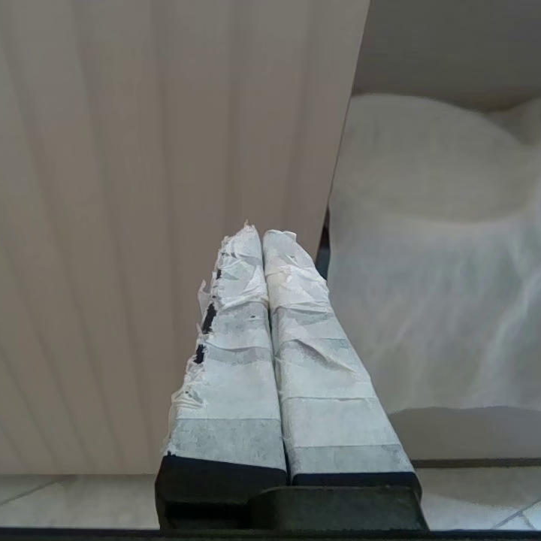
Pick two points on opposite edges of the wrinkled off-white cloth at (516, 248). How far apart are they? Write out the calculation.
Physical size ≈ 36.8 cm
Endpoints: (513, 405), (519, 107)
Apparent size = √((519 − 513)² + (405 − 107)²) = 298 px
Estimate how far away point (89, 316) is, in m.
0.459
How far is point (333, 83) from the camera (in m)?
0.305
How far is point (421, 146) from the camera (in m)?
0.553
